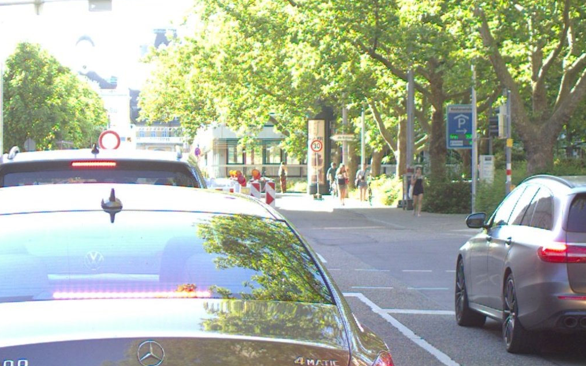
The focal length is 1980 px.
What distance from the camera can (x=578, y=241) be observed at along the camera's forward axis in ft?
51.2

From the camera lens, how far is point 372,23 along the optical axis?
7013 centimetres

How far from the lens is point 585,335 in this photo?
16.0 m

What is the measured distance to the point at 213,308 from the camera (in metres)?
6.19

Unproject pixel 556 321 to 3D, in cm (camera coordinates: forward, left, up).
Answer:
(1570, -207, -108)

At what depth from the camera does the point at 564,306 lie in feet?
51.0

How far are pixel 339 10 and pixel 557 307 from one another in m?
53.0

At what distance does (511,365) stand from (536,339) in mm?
772

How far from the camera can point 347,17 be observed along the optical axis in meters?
71.1

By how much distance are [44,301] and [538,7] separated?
4886 cm

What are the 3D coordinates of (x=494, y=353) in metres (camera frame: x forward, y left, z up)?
(16.62, -1.68, -1.41)

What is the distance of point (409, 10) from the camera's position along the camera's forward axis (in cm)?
6638

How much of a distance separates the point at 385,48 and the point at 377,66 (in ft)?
3.77

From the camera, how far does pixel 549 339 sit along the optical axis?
53.2 feet

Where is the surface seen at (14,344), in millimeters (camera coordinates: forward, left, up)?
(5666, 801, -462)

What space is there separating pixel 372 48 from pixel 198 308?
66262 millimetres

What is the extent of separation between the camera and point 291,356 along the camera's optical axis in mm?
5849
